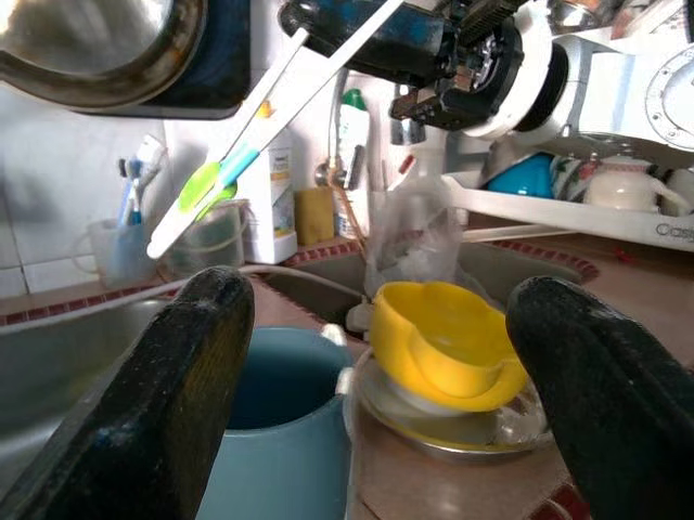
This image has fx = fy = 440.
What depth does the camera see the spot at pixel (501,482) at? 0.250 m
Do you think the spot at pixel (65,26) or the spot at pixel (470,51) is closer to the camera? The spot at pixel (470,51)
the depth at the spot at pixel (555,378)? 0.082 m
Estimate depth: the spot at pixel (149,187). 0.608 m
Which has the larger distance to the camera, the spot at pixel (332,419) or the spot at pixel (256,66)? The spot at pixel (256,66)
